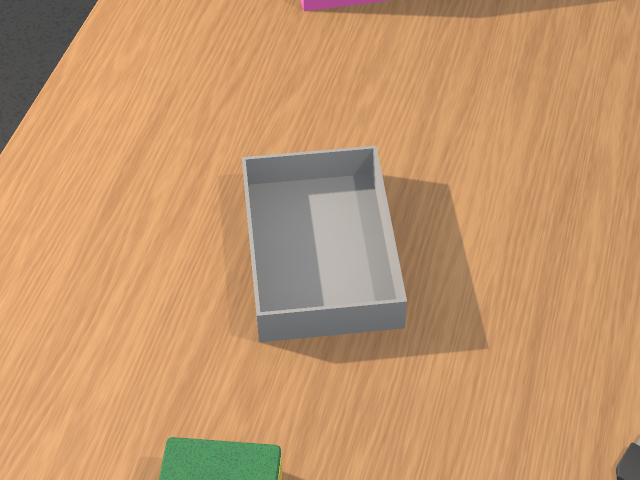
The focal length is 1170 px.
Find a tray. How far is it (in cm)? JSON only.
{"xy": [322, 244], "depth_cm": 79.0}
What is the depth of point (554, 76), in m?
0.897
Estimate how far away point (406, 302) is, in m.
0.727
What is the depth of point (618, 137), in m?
0.855
